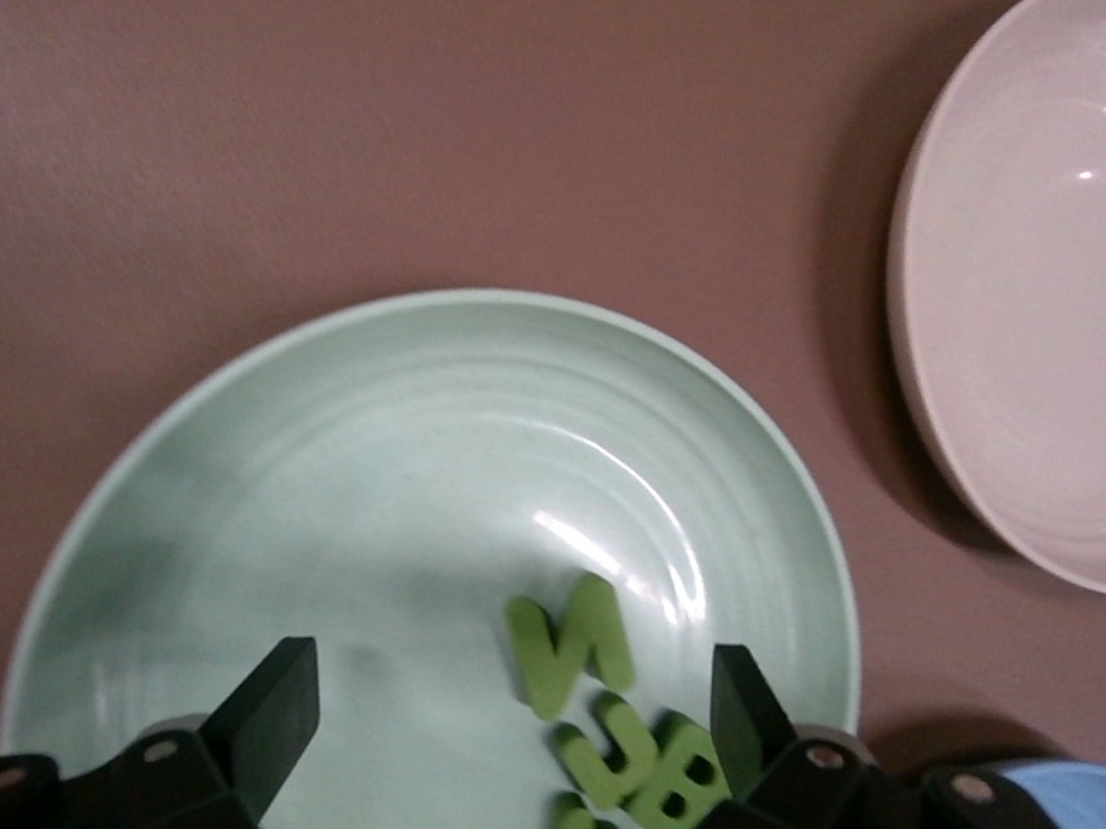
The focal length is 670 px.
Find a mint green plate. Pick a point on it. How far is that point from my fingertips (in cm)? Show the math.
Where the fingertips would meet: pixel (516, 675), depth ≈ 16.4 cm
Mint green plate: pixel (424, 458), depth ≈ 17.2 cm
Forward = object depth - fingertip depth = 17.2 - 16.4 = 0.8 cm
Right of the fingertips ≈ -2.4 cm
Down from the fingertips ≈ -5.3 cm
Straight-line distance = sqrt(forward^2 + right^2 + down^2) = sqrt(0.8^2 + (-2.4)^2 + (-5.3)^2) = 5.9 cm
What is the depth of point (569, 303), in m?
0.158
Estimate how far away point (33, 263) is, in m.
0.153
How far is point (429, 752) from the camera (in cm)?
17.4
